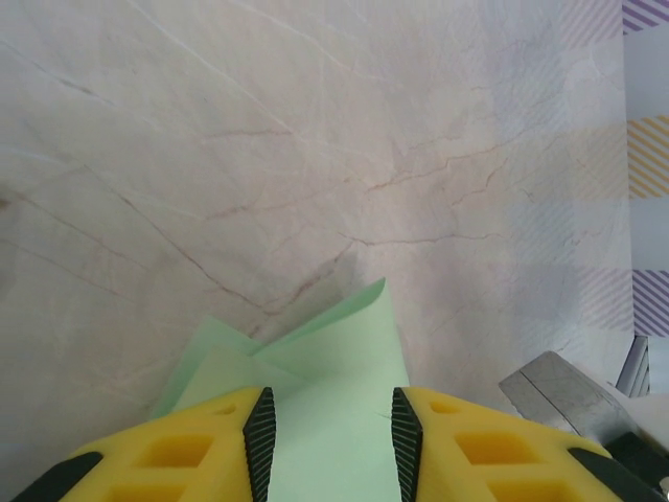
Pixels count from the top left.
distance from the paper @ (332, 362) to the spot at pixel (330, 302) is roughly 1.6 cm
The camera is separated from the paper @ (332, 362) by 11.1 cm.
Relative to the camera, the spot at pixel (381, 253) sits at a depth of 13.0 cm.
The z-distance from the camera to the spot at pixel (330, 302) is 11.5 cm.
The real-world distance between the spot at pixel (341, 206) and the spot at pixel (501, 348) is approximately 12.8 cm.
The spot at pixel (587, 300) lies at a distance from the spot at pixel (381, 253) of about 25.3 cm.
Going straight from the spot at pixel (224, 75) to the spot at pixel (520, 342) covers 19.5 cm.
